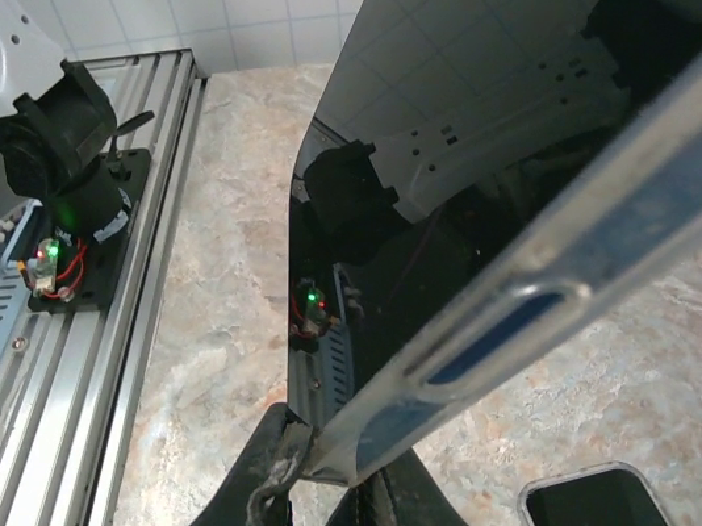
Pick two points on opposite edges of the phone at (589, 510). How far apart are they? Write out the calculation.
Actual size ≈ 7.4 cm
Edge pixels: (522, 510), (661, 510)
Apparent size = 661 - 522 = 139 px
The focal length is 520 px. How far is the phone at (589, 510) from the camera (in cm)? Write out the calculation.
Distance from the camera = focal length * actual size / apparent size = 520 * 7.4 / 139 = 27.7 cm
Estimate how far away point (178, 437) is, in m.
0.343
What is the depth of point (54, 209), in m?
0.428
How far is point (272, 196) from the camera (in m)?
0.488
